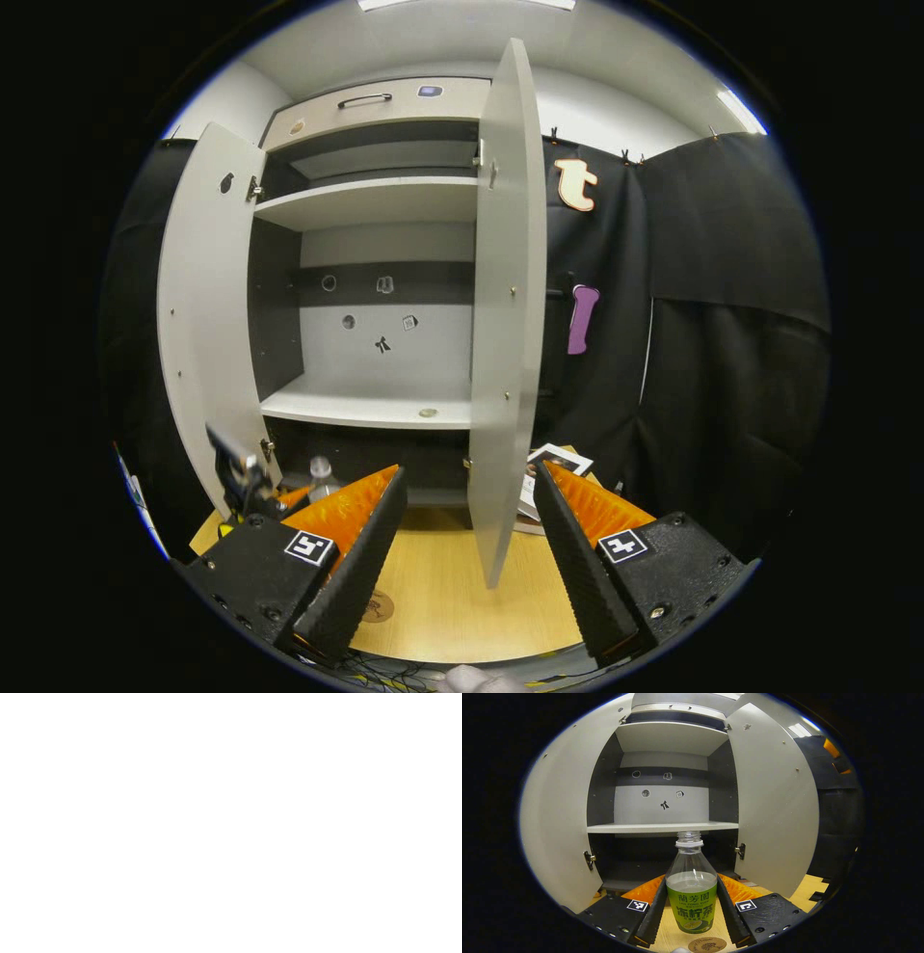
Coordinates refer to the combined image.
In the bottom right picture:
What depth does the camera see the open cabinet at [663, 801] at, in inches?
about 21.2 in

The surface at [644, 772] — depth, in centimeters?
about 48.0 cm

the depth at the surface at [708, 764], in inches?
about 22.5 in

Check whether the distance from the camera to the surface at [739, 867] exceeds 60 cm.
no

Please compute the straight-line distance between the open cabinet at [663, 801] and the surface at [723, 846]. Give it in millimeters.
about 356 mm

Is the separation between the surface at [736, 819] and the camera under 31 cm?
no

